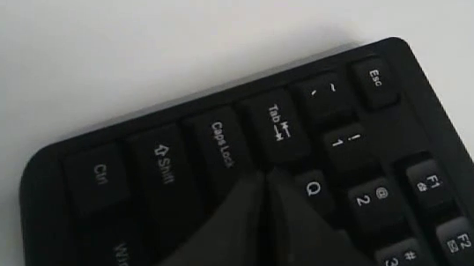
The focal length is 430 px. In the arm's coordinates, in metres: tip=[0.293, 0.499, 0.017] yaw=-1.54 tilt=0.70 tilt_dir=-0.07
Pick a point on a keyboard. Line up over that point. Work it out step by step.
Keyboard: pixel (162, 164)
Where the gripper would land: (254, 229)
Offset right in the picture ≈ -0.030 m
Offset up in the picture ≈ 0.018 m
Picture right, in the arm's axes = (cos(yaw), sin(yaw)) = (cos(-1.54), sin(-1.54)) = (0.031, -1.000)
Picture up, in the arm's axes = (-sin(yaw), cos(yaw)) = (1.000, 0.031)
Move = offset right × picture right + offset up × picture up = -0.030 × (0.031, -1.000) + 0.018 × (1.000, 0.031) = (0.017, 0.031) m
Target = tip + move = (0.293, 0.499) + (0.017, 0.031) = (0.310, 0.530) m
Length of the move = √(0.017² + 0.031²) = 0.035 m
Lined up to begin with (within 0.02 m)? 0.035 ≥ 0.02, so no
